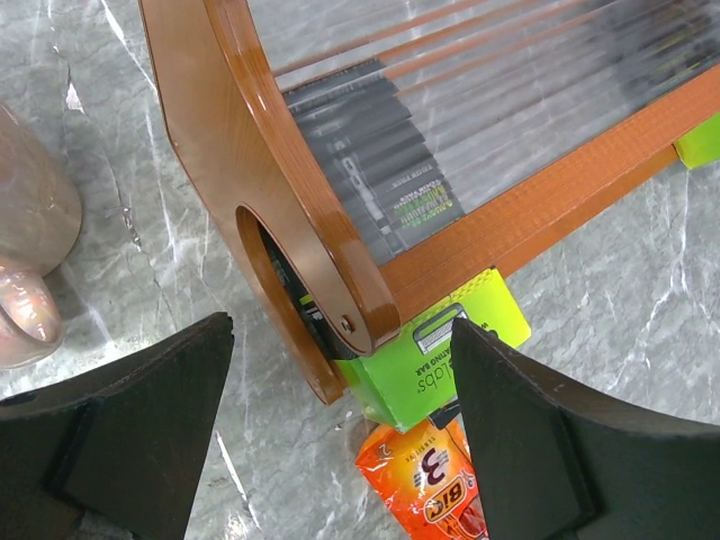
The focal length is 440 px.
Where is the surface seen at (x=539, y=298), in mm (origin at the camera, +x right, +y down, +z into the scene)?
(145, 21, 352)

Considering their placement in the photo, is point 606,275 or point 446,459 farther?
point 606,275

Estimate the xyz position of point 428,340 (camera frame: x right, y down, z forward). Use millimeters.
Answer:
(36, 35, 231)

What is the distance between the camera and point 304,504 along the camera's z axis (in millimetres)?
274

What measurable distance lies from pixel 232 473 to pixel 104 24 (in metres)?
0.291

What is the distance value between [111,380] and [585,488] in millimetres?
86

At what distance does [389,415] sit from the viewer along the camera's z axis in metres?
0.221

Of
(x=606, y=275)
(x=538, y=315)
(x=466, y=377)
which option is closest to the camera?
(x=466, y=377)

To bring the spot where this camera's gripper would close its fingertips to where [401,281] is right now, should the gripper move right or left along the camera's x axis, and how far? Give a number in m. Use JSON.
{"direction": "right", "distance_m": 0.020}

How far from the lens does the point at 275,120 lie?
0.374ft

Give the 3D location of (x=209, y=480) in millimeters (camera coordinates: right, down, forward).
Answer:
(-88, 123, 259)

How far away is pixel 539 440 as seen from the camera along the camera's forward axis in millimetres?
77

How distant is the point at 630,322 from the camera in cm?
37.9

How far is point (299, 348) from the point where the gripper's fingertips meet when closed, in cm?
10.9

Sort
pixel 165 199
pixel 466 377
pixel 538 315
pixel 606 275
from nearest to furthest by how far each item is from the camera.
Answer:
pixel 466 377, pixel 165 199, pixel 538 315, pixel 606 275

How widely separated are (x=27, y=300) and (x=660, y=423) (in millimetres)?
243

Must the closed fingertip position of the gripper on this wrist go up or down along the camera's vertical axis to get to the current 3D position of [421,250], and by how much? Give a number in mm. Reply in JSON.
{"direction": "up", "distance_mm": 25}

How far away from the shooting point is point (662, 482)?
0.166 ft

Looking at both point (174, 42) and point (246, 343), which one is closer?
point (174, 42)

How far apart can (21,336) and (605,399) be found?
0.646 ft

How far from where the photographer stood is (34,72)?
0.259 m

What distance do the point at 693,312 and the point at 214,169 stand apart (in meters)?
0.439

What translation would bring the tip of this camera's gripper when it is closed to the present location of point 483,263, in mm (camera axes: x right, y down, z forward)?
(50, -21, 5)

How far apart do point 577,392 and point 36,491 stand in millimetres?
91

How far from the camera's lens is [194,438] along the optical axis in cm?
11.7

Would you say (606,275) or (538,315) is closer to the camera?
(538,315)

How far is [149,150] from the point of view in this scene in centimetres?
27.4
